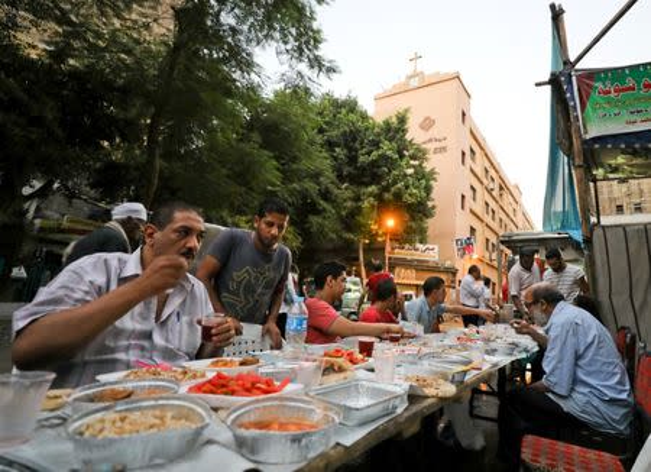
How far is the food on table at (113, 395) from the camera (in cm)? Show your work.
Edges: (93, 396), (133, 393)
Actual size: about 14.4 cm
Apparent size = sqrt((133 - 93)^2 + (396 - 393)^2) = 40 px
Focal length: about 390 px
Distance = focal length * actual size / apparent size = 390 * 14.4 / 40 = 140.4 cm
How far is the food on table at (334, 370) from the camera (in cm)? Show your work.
Edges: (322, 370), (354, 370)
Actual size: about 18.2 cm
Apparent size = 354 - 322 = 32 px
Distance = focal length * actual size / apparent size = 390 * 18.2 / 32 = 221.8 cm
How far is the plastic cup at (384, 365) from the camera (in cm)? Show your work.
Edges: (384, 349), (385, 382)
Actual size: about 17.7 cm
Apparent size = sqrt((385 - 384)^2 + (382 - 349)^2) = 33 px
Distance = focal length * actual size / apparent size = 390 * 17.7 / 33 = 209.2 cm
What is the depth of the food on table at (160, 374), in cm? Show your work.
Edges: (128, 371), (206, 377)
Actual size: about 36.3 cm
Apparent size = sqrt((206 - 128)^2 + (377 - 371)^2) = 78 px
Distance = focal length * actual size / apparent size = 390 * 36.3 / 78 = 181.5 cm
